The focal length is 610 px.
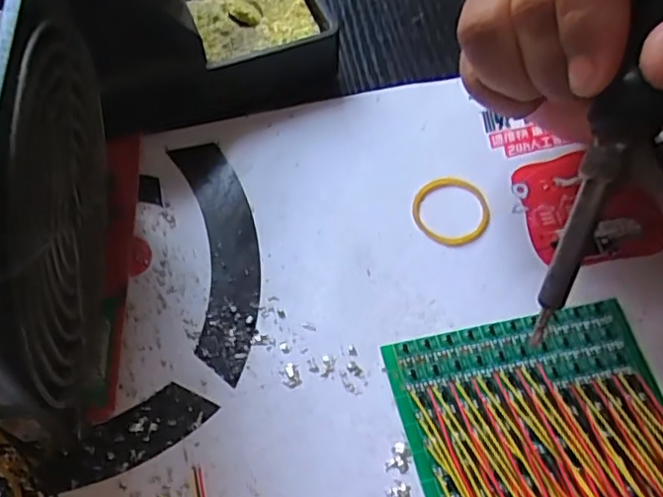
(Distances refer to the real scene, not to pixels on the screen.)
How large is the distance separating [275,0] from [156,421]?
0.20 m

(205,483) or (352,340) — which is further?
(352,340)

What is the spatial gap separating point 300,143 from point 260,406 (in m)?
0.12

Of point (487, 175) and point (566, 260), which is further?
point (487, 175)

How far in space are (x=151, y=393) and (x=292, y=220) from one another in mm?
94

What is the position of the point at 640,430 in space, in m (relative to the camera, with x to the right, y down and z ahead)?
(0.107, 0.065, 0.227)

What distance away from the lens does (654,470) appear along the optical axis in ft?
0.72

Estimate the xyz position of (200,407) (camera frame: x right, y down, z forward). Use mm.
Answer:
(-49, 59, 217)

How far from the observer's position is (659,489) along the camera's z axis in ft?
0.71

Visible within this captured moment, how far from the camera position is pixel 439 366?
23.1 cm

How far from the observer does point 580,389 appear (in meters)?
0.23

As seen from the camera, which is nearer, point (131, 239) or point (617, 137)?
point (617, 137)

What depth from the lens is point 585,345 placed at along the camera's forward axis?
9.51 inches

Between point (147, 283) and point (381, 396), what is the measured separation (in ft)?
0.34

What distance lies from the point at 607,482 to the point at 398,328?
0.284ft

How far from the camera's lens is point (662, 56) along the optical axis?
173mm

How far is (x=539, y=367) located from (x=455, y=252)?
5.5 centimetres

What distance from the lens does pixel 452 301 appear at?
0.812ft

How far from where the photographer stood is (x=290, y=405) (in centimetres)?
22.1

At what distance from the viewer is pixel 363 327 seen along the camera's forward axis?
24.0 centimetres

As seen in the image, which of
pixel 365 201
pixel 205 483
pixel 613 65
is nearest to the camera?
pixel 613 65

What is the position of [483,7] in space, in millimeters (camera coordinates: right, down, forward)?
(46, -75, 208)

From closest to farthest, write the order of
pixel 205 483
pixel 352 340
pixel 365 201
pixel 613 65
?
pixel 613 65, pixel 205 483, pixel 352 340, pixel 365 201
